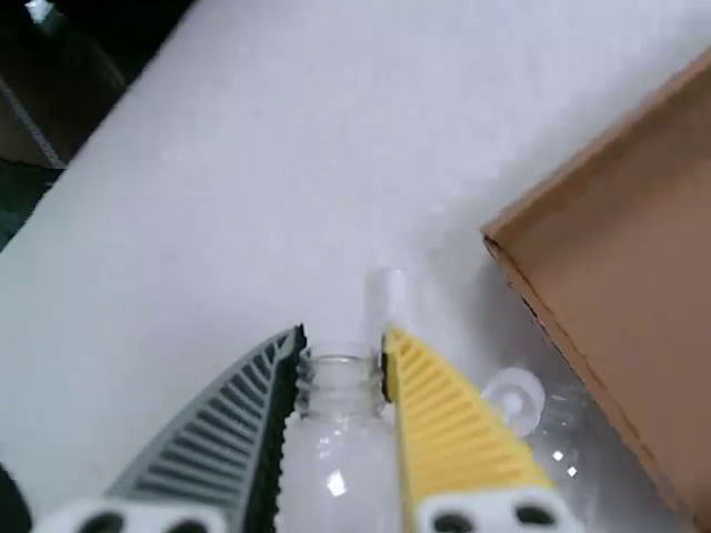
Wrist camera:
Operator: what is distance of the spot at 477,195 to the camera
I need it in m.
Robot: 0.232 m
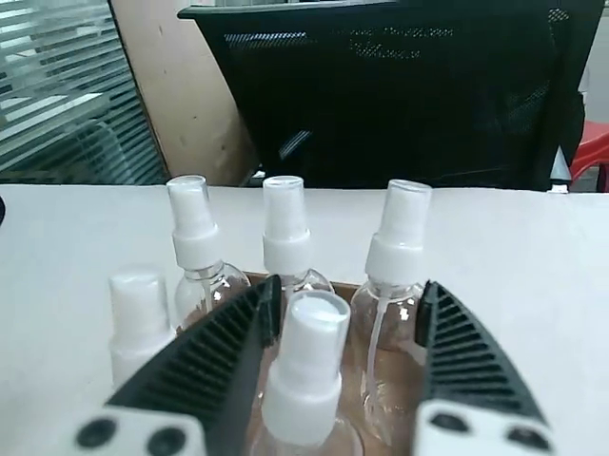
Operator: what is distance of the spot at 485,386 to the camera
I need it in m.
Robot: 0.085 m
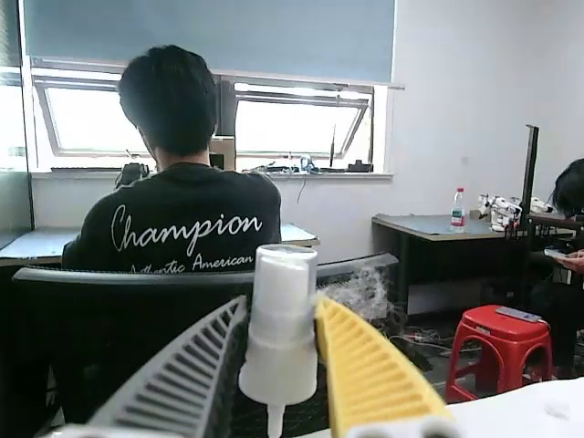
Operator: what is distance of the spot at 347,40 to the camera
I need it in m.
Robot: 2.386 m
